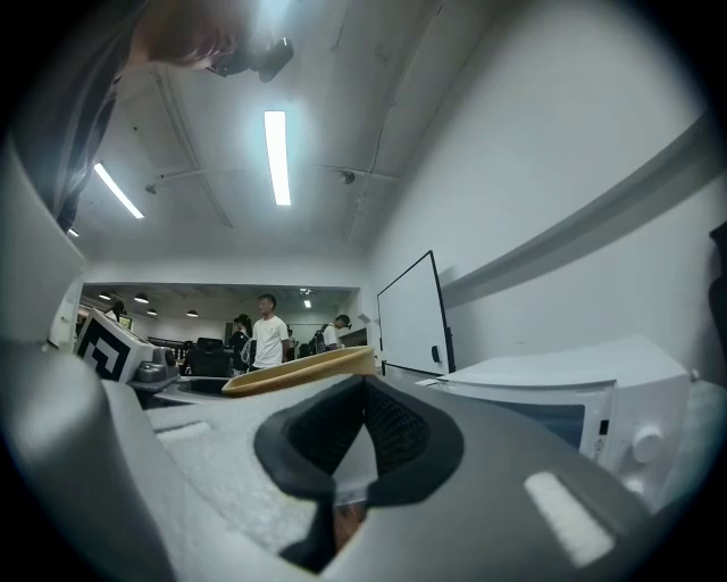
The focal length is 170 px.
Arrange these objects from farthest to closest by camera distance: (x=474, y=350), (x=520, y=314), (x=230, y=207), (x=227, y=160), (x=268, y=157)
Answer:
(x=230, y=207)
(x=227, y=160)
(x=268, y=157)
(x=474, y=350)
(x=520, y=314)

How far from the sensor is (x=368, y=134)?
1.59 m

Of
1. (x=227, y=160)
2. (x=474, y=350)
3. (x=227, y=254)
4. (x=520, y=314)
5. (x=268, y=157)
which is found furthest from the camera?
(x=227, y=254)

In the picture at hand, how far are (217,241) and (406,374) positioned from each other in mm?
4052

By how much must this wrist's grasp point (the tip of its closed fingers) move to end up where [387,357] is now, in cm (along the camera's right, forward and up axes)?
(26.9, 181.5, -75.7)

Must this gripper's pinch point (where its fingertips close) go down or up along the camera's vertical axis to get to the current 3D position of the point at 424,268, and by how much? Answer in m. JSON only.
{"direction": "up", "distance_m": 0.208}

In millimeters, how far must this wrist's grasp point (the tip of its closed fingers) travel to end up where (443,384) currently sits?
351

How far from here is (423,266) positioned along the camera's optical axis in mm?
1335

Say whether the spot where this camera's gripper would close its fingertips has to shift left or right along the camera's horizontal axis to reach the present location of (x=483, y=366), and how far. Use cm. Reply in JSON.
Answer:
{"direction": "right", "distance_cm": 33.5}

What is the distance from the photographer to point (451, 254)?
1258 millimetres

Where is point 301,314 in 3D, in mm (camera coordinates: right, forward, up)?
(-2101, 5409, -851)

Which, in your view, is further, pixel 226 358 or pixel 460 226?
pixel 226 358

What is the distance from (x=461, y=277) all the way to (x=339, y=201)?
2.28 metres

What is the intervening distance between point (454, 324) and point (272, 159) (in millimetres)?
2396

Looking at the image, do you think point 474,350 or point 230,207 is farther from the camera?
point 230,207

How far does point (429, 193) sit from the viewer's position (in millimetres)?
1509

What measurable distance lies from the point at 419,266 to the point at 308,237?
103.99 inches

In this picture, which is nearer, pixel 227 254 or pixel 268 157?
pixel 268 157

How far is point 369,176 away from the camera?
2027 millimetres

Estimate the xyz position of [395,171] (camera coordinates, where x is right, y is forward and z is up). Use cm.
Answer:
(40.4, 201.3, 156.6)

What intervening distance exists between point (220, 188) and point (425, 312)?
334.1 centimetres

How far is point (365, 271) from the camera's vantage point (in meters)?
3.40

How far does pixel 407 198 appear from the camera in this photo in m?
1.94

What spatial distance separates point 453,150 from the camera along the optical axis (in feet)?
3.72

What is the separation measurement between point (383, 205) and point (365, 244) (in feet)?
3.70

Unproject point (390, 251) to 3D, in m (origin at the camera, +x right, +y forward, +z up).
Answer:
(0.354, 2.416, 0.526)

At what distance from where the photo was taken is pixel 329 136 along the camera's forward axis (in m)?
1.59
